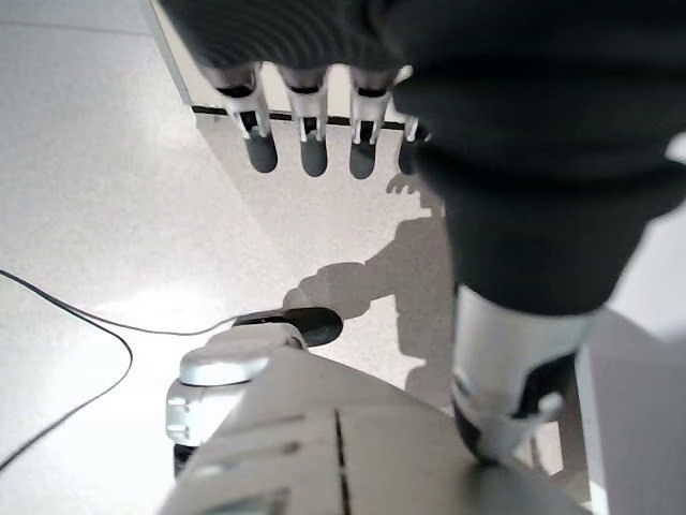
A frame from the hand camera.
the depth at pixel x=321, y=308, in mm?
631mm

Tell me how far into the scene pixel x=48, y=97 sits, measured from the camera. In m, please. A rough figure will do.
0.61m

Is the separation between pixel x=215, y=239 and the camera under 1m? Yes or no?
Yes

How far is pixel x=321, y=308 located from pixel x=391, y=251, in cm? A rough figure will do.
18cm

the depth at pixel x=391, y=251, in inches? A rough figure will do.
26in

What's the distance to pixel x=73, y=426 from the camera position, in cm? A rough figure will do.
53cm

